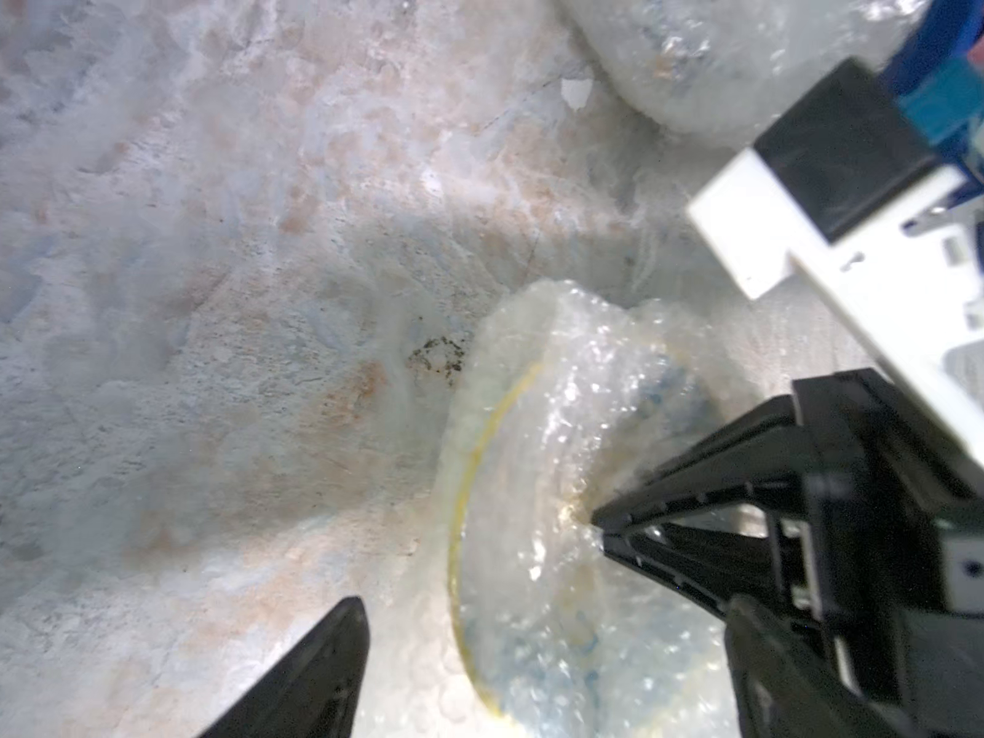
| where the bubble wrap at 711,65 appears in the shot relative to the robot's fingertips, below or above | above |
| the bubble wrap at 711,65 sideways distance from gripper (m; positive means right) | 0.06 |
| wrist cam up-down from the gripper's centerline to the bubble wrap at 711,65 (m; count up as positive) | 0.11 |
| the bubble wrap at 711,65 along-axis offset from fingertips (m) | 0.12 |
